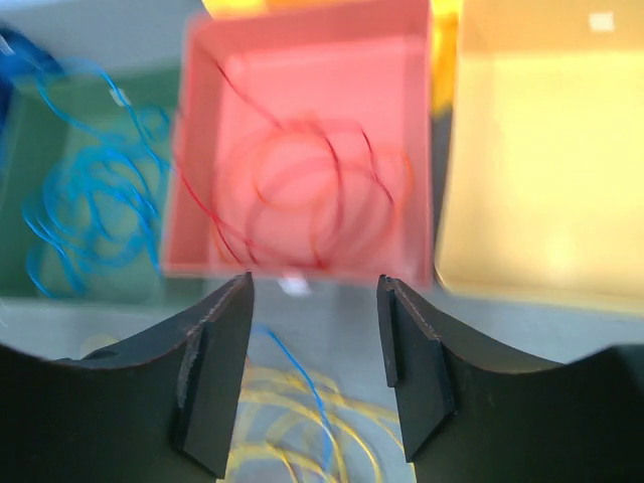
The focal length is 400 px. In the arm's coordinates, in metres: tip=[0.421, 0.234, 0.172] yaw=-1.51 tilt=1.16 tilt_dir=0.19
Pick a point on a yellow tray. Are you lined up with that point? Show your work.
Yellow tray: at (541, 221)
Where the gripper would land if it went straight down: (375, 318)
Gap right in the image ≈ 0.119 m
Gap up in the image ≈ 0.066 m
Image right, in the arm's axes = (cos(yaw), sin(yaw)) = (cos(-1.51), sin(-1.51)) = (0.061, -0.998)
Image up, in the arm's axes = (-sin(yaw), cos(yaw)) = (0.998, 0.061)
Move = gap right × image right + gap up × image up = 0.119 × (0.061, -0.998) + 0.066 × (0.998, 0.061) = (0.073, -0.115) m
Goal = tip + move = (0.421, 0.234) + (0.073, -0.115) = (0.494, 0.119) m
Length of the move = √(0.073² + (-0.115)²) = 0.136 m
Lined up (within 0.02 m)? 0.136 ≥ 0.02, so no
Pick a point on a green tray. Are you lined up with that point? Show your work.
Green tray: at (38, 140)
Where the gripper would land if it went straight down: (375, 318)
Gap right in the image ≈ -0.314 m
Gap up in the image ≈ 0.167 m
Image right, in the arm's axes = (cos(yaw), sin(yaw)) = (cos(-1.51), sin(-1.51)) = (0.061, -0.998)
Image up, in the arm's axes = (-sin(yaw), cos(yaw)) = (0.998, 0.061)
Move = gap right × image right + gap up × image up = -0.314 × (0.061, -0.998) + 0.167 × (0.998, 0.061) = (0.148, 0.324) m
Goal = tip + move = (0.421, 0.234) + (0.148, 0.324) = (0.569, 0.558) m
Length of the move = √(0.148² + 0.324²) = 0.356 m
Lined up (within 0.02 m)? 0.356 ≥ 0.02, so no
